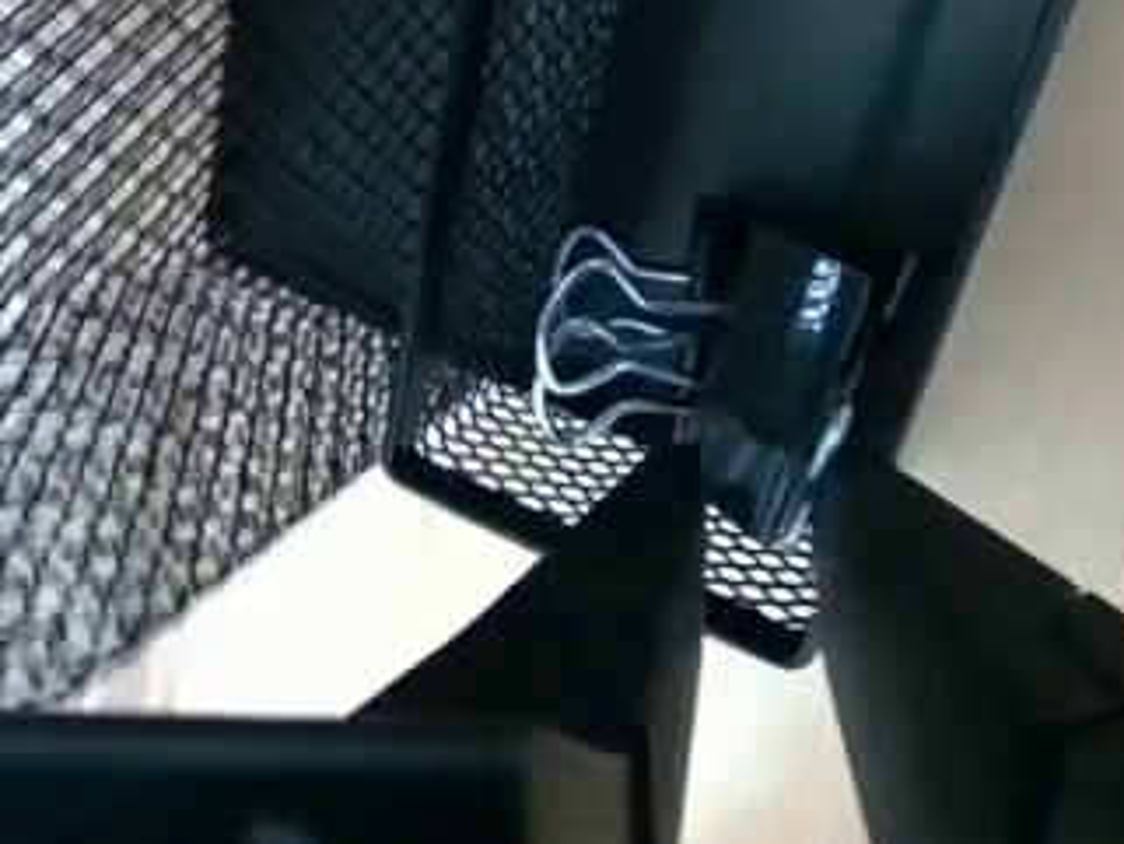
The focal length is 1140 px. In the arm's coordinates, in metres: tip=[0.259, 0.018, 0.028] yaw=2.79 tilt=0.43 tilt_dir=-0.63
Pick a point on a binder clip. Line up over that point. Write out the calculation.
Binder clip: pixel (705, 365)
Going straight down, the gripper lands at: (793, 431)
Error right in the image ≈ -0.012 m
Error up in the image ≈ 0.005 m
Image right, in the arm's axes = (cos(yaw), sin(yaw)) = (cos(2.79), sin(2.79)) = (-0.939, 0.344)
Image up, in the arm's axes = (-sin(yaw), cos(yaw)) = (-0.344, -0.939)
Move = error right × image right + error up × image up = -0.012 × (-0.939, 0.344) + 0.005 × (-0.344, -0.939) = (0.010, -0.009) m
Target = tip + move = (0.259, 0.018) + (0.010, -0.009) = (0.269, 0.009) m
Length of the move = √(0.010² + (-0.009)²) = 0.013 m
Already lined up (within 0.02 m)? 0.013 < 0.02, so yes
